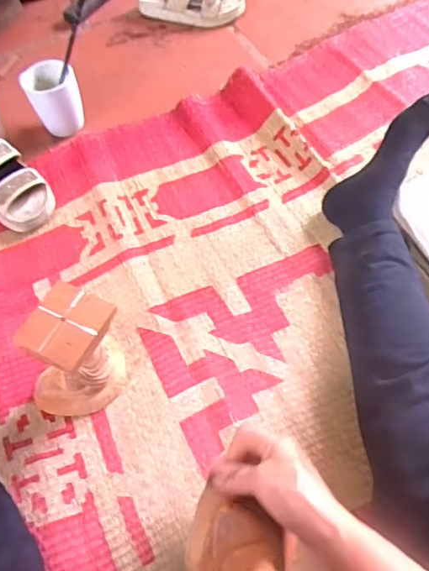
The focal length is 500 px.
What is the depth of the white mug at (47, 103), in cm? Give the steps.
Edge pixels: (37, 62), (75, 134)
Real size ≈ 14.0 cm
Apparent size = √((75 - 37)² + (134 - 62)²) = 81 px
Depth = focal length × real size / apparent size = 500 × 14.0 / 81 = 86.4 cm
